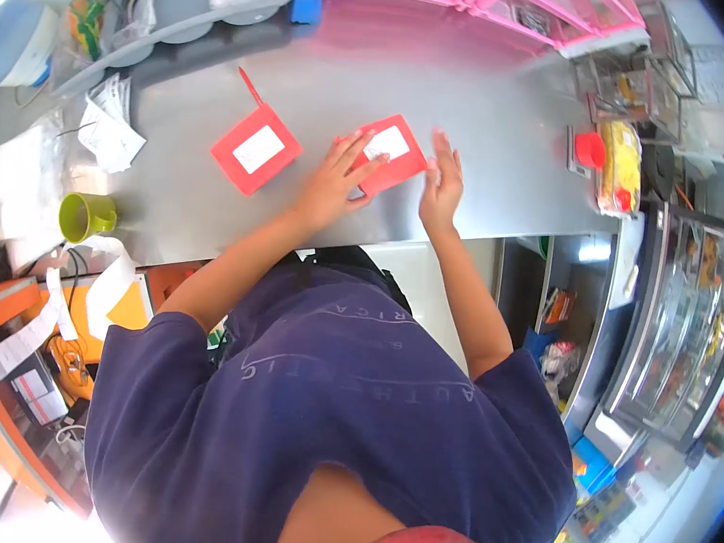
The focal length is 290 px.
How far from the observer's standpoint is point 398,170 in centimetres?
39.5

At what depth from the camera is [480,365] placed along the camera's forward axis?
400mm

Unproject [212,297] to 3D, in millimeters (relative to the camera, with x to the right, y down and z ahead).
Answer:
(-178, 32, 315)

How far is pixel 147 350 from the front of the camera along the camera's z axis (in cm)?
21.0

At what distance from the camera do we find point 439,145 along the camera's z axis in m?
0.379

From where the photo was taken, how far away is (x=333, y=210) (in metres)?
0.386

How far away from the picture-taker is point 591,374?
89.8cm

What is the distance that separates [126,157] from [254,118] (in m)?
0.287

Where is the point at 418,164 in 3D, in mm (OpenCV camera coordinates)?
(83, -154, 399)

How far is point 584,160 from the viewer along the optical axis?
561 millimetres

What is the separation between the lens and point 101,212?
0.356m

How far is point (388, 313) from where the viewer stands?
312 millimetres

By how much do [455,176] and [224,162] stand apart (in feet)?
1.066

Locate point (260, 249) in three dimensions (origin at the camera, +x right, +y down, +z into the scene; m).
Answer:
(-0.132, -0.029, 0.365)
